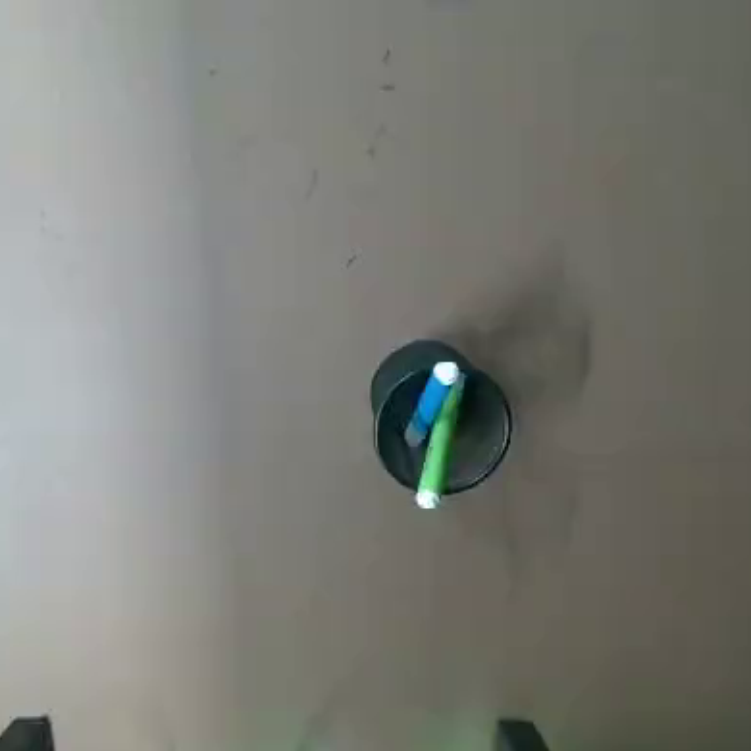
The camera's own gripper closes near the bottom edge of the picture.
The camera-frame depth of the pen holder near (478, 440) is 500mm.
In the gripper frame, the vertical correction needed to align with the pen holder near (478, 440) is 31mm up.
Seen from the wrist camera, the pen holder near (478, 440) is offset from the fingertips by 113mm to the right.
